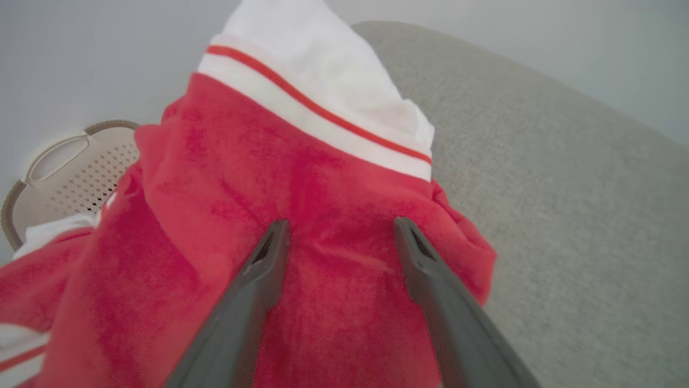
Input: Let me know the depth of point 532,39. Report lengths in inches. Digits only.
Output: 12.8
Input: Along the viewing direction, how far away is point 612,193 in inches? Digits only.
Output: 7.0
Input: Relative to point 552,263, how far back does point 617,90 sit in inches? Digits only.
Output: 6.2
Input: Is it point 633,324 or point 103,47 that's farther from the camera?
Output: point 103,47
